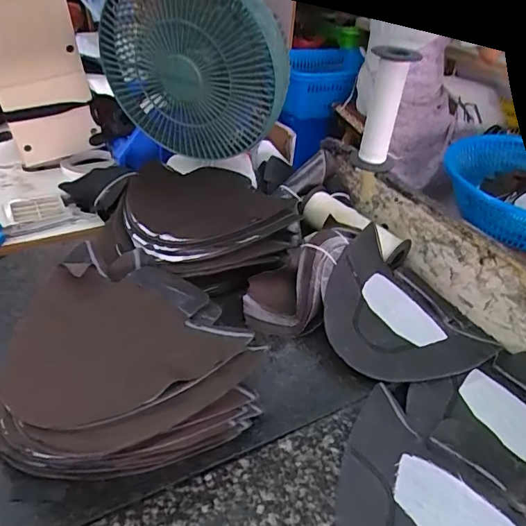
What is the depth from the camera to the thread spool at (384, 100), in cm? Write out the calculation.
Edges: (397, 47), (379, 170)
Physical size across the line of sight: about 15.8 cm
Size in the image = sqrt((397 - 379)^2 + (170 - 47)^2) = 124 px
Focal length: about 470 px
Distance from the camera = focal length * physical size / size in the image = 470 * 15.8 / 124 = 59.9 cm
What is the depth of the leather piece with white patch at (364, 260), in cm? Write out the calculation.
Edges: (350, 242), (474, 368)
Physical size across the line of sight: about 17.8 cm
Size in the image = sqrt((474 - 350)^2 + (368 - 242)^2) = 177 px
Distance from the camera = focal length * physical size / size in the image = 470 * 17.8 / 177 = 47.3 cm
